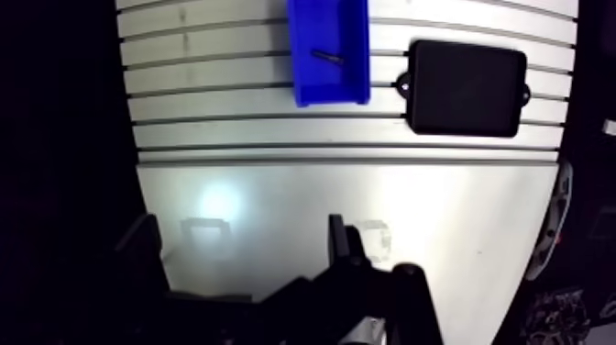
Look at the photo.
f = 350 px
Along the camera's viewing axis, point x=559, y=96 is 50.5 centimetres out.
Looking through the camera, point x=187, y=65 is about 51.6 centimetres away.
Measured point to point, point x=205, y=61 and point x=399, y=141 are 33.7 centimetres apart.
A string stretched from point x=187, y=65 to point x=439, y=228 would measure 52.7 centimetres.
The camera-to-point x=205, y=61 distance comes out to 51.4 centimetres.
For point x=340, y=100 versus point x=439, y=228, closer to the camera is point x=340, y=100.
